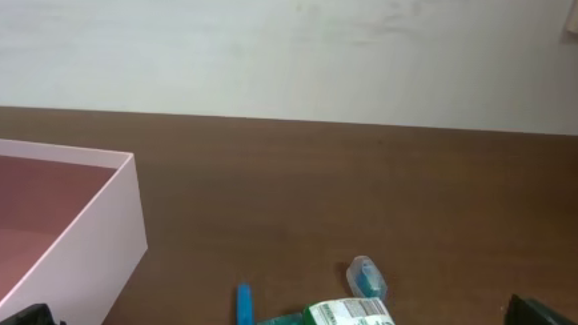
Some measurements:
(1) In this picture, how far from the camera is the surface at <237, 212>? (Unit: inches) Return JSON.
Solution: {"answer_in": 16.6}
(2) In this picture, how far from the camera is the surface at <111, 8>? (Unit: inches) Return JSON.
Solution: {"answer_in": 21.9}
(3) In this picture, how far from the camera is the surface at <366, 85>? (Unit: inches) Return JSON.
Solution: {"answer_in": 23.6}
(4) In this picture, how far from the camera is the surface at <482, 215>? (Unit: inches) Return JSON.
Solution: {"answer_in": 17.4}
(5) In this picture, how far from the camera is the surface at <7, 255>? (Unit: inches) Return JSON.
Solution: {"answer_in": 13.7}
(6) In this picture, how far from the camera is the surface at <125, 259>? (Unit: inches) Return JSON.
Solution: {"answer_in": 12.8}
